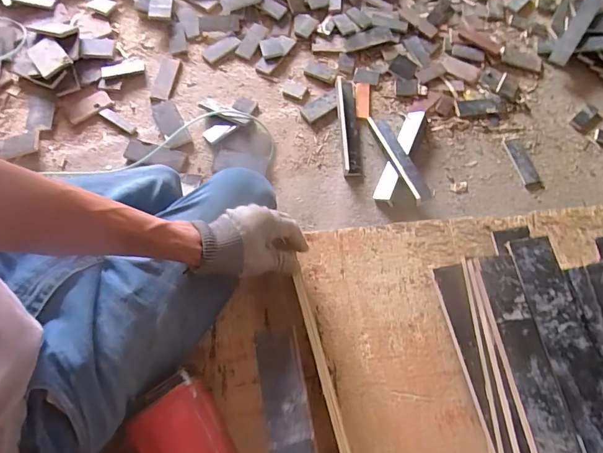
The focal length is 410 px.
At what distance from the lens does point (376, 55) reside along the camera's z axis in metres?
1.644

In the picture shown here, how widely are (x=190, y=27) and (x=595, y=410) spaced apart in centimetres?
191.1

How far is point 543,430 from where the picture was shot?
17.15 inches

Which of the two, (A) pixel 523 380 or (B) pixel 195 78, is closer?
(A) pixel 523 380

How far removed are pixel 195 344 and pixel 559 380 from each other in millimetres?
441

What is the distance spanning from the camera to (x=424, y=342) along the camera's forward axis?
0.553 meters

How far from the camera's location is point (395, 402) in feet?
1.709

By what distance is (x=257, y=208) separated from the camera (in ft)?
1.635

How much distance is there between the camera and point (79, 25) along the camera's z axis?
1669 millimetres

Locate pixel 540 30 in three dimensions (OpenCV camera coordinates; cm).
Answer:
(104.7, -85.5, 177.2)

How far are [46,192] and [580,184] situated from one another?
1648 millimetres

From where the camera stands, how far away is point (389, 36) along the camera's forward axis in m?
1.682

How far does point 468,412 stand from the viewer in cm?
51.7

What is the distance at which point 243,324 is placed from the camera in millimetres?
559

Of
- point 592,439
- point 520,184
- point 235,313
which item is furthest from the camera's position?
point 520,184

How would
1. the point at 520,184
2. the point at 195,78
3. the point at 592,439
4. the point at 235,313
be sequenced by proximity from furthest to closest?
the point at 195,78, the point at 520,184, the point at 235,313, the point at 592,439

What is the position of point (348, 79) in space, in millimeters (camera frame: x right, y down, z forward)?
(184, -573, 1582)

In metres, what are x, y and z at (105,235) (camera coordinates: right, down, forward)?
(-0.195, 0.009, 0.405)

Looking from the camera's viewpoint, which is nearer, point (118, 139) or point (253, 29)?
point (118, 139)

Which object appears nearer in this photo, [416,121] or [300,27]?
[416,121]

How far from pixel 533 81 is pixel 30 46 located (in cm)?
197.9

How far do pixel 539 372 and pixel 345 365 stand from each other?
0.228 m

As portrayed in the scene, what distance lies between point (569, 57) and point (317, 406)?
184.3 centimetres
